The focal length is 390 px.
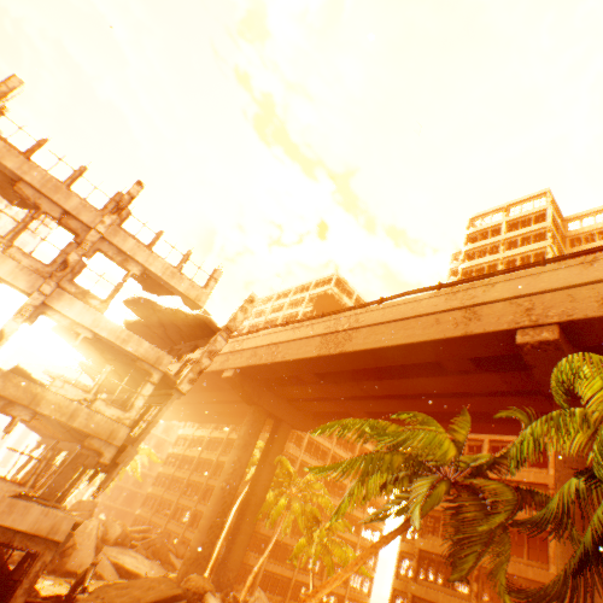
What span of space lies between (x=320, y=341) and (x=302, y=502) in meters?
14.1

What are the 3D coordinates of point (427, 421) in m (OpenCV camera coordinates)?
(3.79, 3.59, 11.26)

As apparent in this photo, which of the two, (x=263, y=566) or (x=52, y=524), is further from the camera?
(x=263, y=566)

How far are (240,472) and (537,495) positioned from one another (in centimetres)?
2499

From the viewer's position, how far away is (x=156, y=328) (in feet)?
69.5

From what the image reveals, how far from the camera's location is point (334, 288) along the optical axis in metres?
60.0

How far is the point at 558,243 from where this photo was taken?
41.1 m

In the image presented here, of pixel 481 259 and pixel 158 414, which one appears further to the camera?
pixel 481 259

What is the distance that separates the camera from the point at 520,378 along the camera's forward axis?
18929 millimetres

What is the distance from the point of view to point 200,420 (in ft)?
179

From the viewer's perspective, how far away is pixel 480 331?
17.2 m

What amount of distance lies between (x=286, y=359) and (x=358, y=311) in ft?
21.8

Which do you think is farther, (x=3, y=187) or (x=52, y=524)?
(x=3, y=187)

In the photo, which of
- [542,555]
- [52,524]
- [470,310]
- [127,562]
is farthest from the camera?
[542,555]

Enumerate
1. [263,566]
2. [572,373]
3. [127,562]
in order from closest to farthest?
[572,373] → [127,562] → [263,566]

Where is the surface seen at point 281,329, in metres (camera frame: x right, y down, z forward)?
(-1.41, 2.22, 29.83)

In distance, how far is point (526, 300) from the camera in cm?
1614

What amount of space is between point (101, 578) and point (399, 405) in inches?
808

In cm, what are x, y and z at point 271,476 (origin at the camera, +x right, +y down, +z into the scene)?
(-236, 1483, 3292)

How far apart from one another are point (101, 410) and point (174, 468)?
51443 millimetres

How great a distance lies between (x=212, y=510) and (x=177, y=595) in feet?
52.6

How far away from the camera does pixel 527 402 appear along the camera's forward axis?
20614mm

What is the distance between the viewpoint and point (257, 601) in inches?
807
